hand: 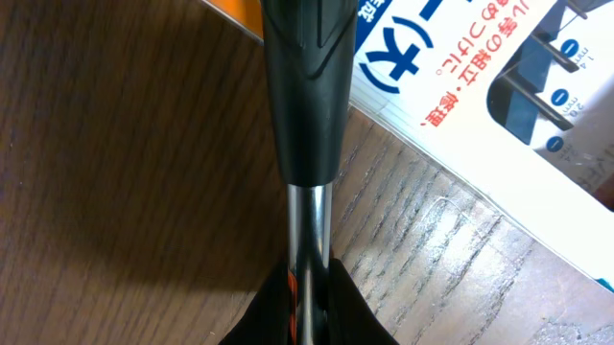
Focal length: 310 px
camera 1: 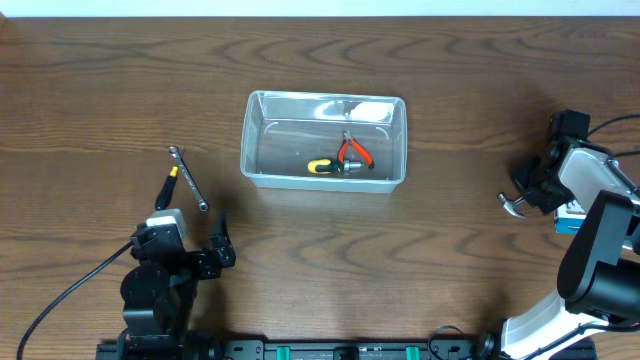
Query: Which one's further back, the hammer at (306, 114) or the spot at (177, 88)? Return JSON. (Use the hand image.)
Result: {"value": "spot at (177, 88)"}
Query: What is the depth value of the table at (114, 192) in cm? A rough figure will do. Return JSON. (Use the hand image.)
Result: {"value_cm": 9}
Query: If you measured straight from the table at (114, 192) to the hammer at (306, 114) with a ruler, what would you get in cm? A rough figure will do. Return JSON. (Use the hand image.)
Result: {"value_cm": 7}
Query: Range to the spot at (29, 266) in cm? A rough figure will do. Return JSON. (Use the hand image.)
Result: {"value_cm": 10}
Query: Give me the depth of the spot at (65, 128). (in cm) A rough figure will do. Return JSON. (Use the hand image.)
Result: {"value_cm": 9}
